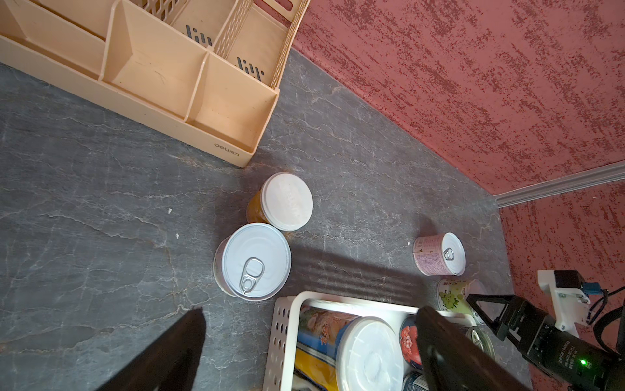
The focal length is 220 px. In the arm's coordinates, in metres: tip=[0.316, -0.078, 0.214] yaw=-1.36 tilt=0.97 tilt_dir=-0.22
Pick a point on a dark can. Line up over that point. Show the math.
Dark can: at (407, 339)
Spot straight below the gripper: (221, 298)
Offset right in the image ≈ 0.295 m
Offset up in the image ≈ -0.063 m
Image right, in the arm's axes = (cos(yaw), sin(yaw)) = (cos(-1.36), sin(-1.36)) = (0.209, -0.978)
Image up, in the arm's axes = (-sin(yaw), cos(yaw)) = (0.978, 0.209)
Move = offset right × image right + offset up × image up = 0.295 × (0.209, -0.978) + (-0.063) × (0.978, 0.209) = (0.000, -0.302) m
New position = tip + move = (0.316, -0.078) + (0.000, -0.302) = (0.316, -0.380) m
Distance to move = √(0.000² + (-0.302)²) = 0.302 m
Lined up before the move (within 0.02 m)? 0.302 ≥ 0.02, so no
